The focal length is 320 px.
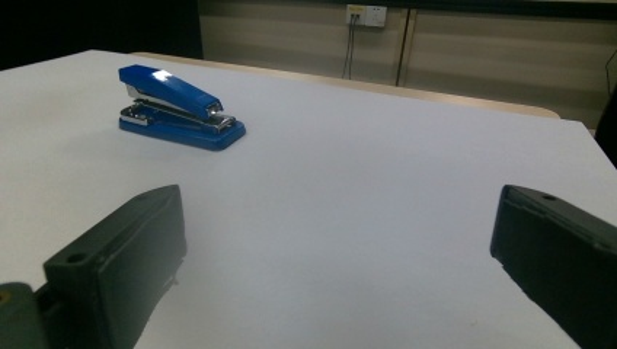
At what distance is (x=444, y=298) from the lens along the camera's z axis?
16.6cm

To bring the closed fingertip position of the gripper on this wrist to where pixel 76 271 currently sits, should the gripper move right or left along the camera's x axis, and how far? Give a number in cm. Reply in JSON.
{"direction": "left", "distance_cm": 4.9}

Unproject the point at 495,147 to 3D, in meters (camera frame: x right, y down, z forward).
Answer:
(0.178, -0.025, 0.298)

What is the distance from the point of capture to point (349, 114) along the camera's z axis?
1.205 ft

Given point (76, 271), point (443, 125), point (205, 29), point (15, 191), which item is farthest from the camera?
point (205, 29)

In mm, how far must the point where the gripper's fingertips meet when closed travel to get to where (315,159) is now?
172

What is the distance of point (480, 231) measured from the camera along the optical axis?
207mm

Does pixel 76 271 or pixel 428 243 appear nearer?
pixel 76 271

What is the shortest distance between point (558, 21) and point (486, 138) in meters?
1.270

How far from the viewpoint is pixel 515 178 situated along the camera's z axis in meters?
0.258

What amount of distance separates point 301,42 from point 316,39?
0.074 meters

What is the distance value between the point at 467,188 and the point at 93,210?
278 mm

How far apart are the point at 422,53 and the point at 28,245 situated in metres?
1.497

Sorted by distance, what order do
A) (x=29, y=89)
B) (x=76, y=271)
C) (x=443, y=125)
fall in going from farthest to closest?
1. (x=29, y=89)
2. (x=443, y=125)
3. (x=76, y=271)

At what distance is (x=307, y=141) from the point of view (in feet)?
1.012

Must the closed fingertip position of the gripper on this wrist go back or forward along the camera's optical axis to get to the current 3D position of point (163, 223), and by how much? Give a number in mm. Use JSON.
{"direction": "back", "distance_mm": 34}

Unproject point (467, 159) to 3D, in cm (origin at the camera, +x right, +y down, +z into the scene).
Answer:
(14.3, -1.3, 28.2)

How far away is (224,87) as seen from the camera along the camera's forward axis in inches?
17.20

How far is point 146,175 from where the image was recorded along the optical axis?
0.850ft

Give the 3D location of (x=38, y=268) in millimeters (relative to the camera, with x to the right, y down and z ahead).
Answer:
(-155, 54, 180)

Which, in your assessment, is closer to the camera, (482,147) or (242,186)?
(242,186)

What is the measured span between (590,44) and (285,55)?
122.9cm

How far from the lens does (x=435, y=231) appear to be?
207 millimetres

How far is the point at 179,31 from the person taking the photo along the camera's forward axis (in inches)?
47.99

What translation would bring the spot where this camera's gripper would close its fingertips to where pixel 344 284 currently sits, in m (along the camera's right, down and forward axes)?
(0.011, 0.054, 0.061)

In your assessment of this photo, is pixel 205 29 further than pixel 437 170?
Yes

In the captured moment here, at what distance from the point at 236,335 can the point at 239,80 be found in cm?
38.6
